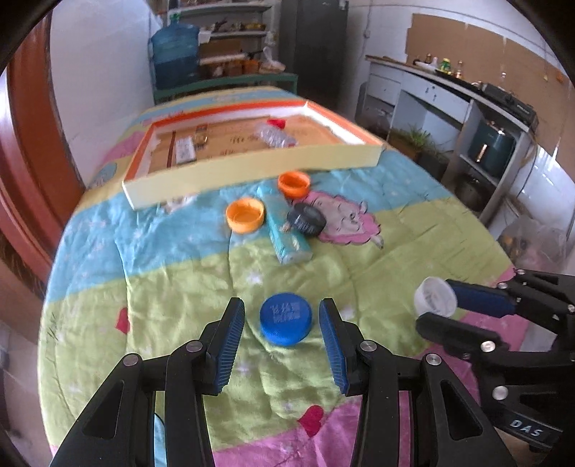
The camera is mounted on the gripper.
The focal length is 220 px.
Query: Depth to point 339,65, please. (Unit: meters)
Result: Roughly 1.731m from the viewpoint.
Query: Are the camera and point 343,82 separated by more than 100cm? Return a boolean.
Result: True
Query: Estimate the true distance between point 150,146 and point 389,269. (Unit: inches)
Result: About 13.7in apart.
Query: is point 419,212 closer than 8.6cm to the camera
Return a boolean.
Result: False
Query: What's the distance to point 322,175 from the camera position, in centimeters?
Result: It's roughly 23.3cm from the lens.
